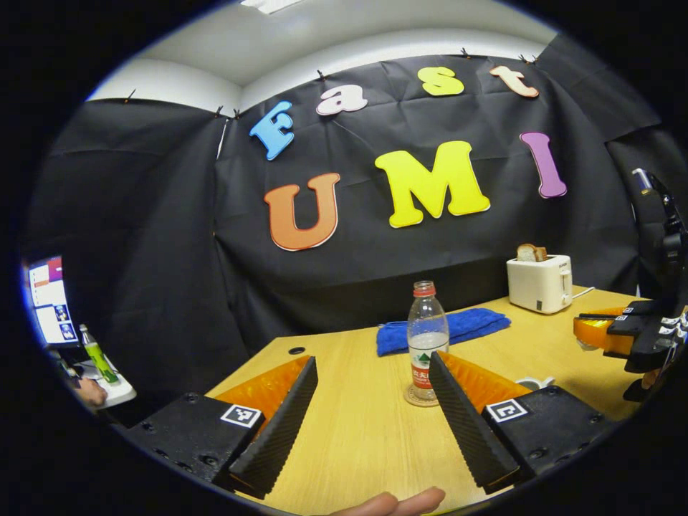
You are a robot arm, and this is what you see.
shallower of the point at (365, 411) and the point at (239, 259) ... The point at (365, 411)
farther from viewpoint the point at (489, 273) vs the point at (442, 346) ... The point at (489, 273)
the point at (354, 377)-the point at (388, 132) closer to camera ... The point at (354, 377)
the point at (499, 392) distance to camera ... 7.2 cm
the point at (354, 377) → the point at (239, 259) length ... 62.1 cm
